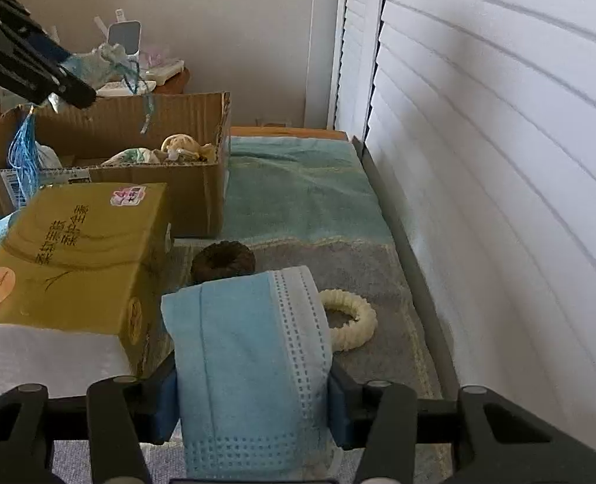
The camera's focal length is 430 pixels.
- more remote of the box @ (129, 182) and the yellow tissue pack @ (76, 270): the box
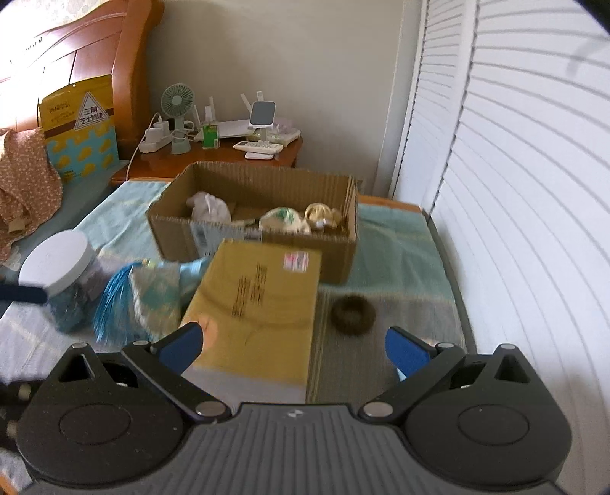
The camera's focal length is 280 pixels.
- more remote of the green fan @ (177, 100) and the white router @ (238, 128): the white router
